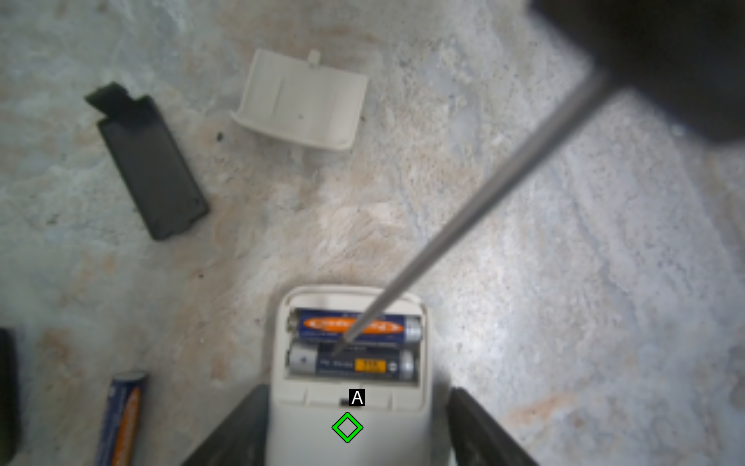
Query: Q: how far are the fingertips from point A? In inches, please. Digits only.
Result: 0.4
